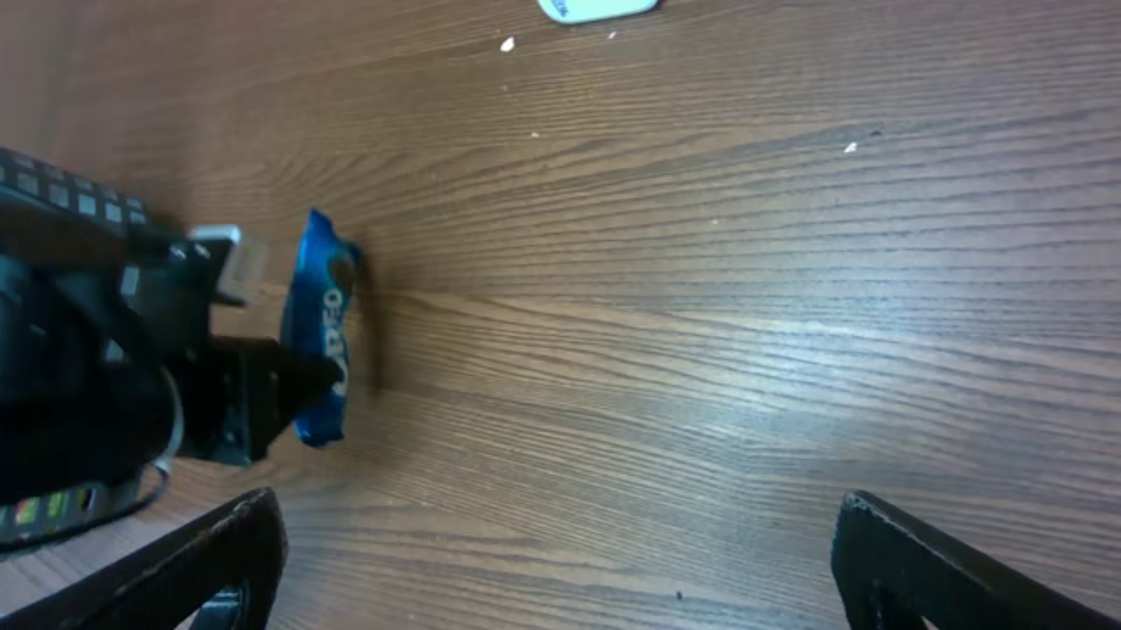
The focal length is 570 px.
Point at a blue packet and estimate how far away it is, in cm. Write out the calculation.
Pixel: (328, 259)
Opposite edges: (283, 325), (342, 330)
Apparent span = √((342 − 283)² + (330 − 325)²) = 59 px
Real span ≈ 4.1 cm
Depth = focal length × real span / apparent span = 570 × 4.1 / 59 = 39.6 cm
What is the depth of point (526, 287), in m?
0.417
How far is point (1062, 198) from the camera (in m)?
0.285
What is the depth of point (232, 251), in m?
0.316
